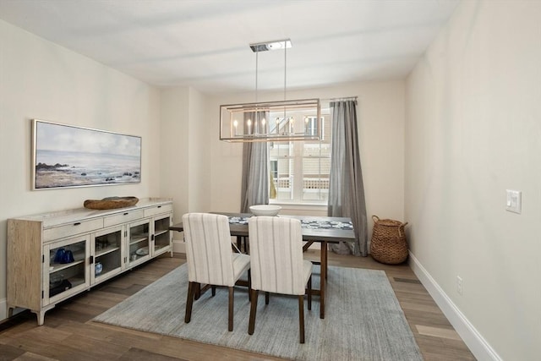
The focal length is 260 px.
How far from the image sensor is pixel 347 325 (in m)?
2.17

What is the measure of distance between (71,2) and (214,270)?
2463 millimetres

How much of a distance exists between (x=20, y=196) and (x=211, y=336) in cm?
221

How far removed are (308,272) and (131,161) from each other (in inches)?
118

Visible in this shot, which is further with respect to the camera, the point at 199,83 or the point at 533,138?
the point at 199,83

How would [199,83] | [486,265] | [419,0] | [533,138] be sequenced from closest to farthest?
[533,138], [486,265], [419,0], [199,83]

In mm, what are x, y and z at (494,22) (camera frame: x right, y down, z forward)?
(1414, -996, 1620)

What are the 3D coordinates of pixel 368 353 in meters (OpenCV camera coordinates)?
(0.70, 1.24, 1.83)

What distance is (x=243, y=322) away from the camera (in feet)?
7.27

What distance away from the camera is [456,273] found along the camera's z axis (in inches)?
84.7

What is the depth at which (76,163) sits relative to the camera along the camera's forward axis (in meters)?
2.95

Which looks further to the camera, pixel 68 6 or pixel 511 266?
pixel 68 6

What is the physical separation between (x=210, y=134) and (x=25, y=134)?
2605mm

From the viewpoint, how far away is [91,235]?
263 centimetres

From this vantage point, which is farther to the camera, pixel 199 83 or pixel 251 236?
pixel 199 83

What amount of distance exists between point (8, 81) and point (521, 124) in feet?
12.7

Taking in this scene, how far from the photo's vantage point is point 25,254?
7.32 ft

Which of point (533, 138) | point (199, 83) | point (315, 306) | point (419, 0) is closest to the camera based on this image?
point (533, 138)

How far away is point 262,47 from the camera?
111 inches

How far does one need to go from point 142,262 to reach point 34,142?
1.80 meters

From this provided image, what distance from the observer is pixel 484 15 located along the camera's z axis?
173 cm

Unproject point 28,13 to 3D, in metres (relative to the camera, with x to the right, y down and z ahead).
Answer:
(-2.07, -1.43, 2.19)

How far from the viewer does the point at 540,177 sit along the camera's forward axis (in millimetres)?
1243
